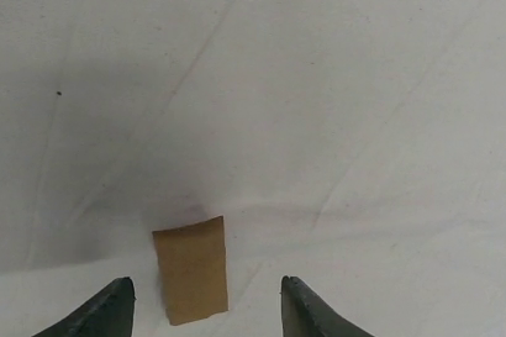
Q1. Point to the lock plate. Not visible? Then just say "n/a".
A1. n/a

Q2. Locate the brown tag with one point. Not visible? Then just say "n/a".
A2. (191,269)

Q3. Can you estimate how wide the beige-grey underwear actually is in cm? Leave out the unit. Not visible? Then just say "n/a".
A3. n/a

